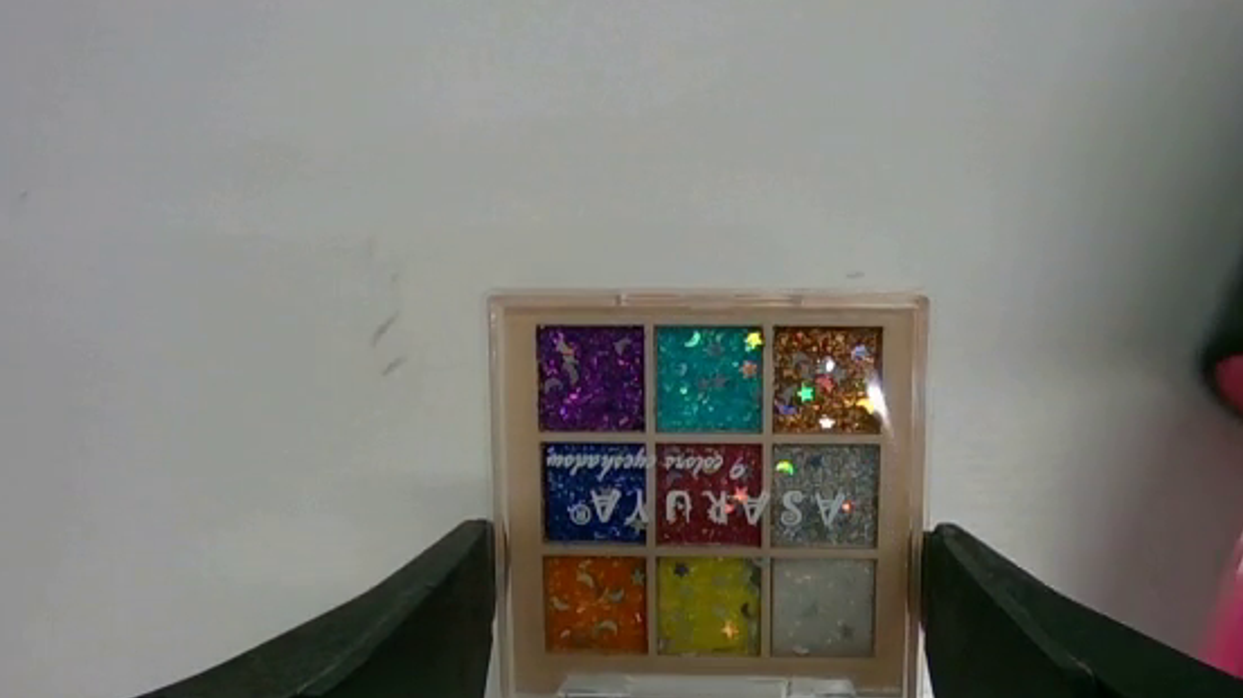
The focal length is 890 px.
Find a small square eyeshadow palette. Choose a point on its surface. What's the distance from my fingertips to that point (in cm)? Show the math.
Where the fingertips would meet: at (711, 545), depth ≈ 14.9 cm
Small square eyeshadow palette: at (708, 451), depth ≈ 13.9 cm
Forward = object depth - fingertip depth = 13.9 - 14.9 = -1.0 cm
Right of the fingertips ≈ 0.0 cm
Down from the fingertips ≈ -1.6 cm
Straight-line distance = √(forward² + right² + down²) = √((-1.0)² + 0.0² + (-1.6)²) = 1.9 cm
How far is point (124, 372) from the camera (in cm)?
36.2
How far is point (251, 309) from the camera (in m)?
0.366
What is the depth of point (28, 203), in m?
0.391
